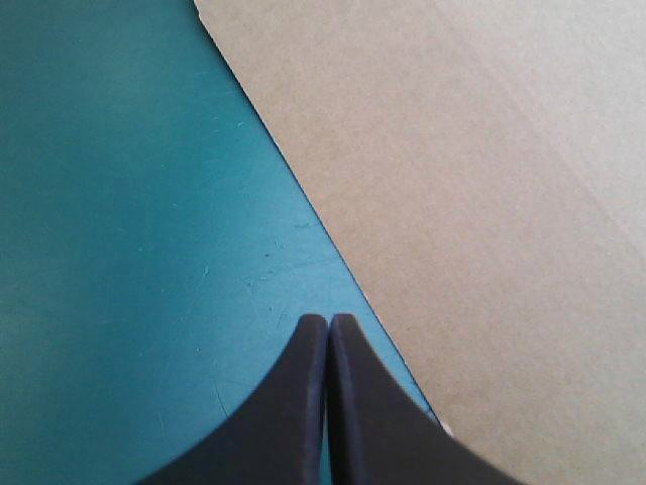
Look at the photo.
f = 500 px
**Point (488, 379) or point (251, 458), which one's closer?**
Point (251, 458).

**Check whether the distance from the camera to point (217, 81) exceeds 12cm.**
Yes.

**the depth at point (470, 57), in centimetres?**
Approximately 26.5cm.

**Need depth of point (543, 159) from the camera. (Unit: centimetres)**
Approximately 24.4cm.

